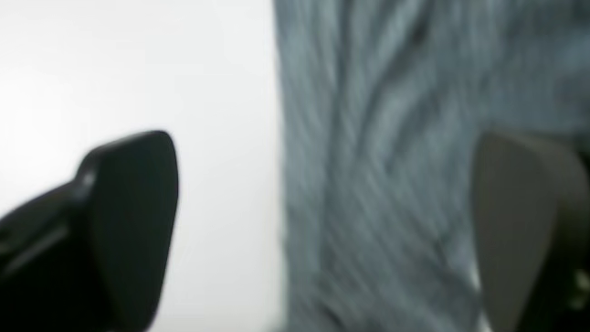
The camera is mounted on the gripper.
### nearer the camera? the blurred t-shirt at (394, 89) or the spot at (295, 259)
The spot at (295, 259).

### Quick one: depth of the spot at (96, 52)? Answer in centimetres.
Around 26.1 centimetres.

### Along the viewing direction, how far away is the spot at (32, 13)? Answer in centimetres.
Around 25.7 centimetres.

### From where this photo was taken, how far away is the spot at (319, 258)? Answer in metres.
Around 0.252 metres.

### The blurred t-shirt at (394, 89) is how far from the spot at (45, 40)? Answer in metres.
Around 0.193 metres.

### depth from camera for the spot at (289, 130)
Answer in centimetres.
Around 27.4 centimetres.

